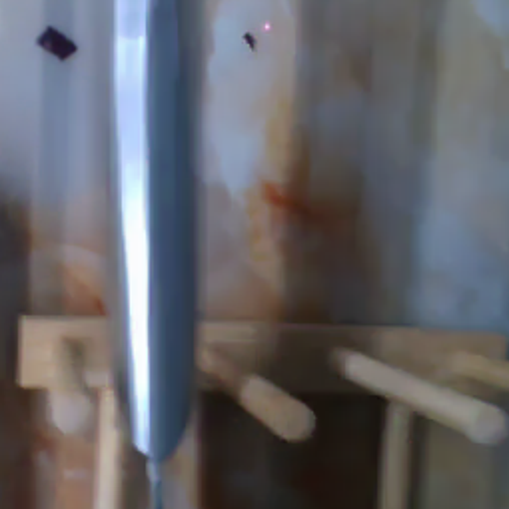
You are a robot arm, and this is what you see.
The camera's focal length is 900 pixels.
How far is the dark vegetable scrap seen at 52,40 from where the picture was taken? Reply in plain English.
It's roughly 0.273 metres from the lens.
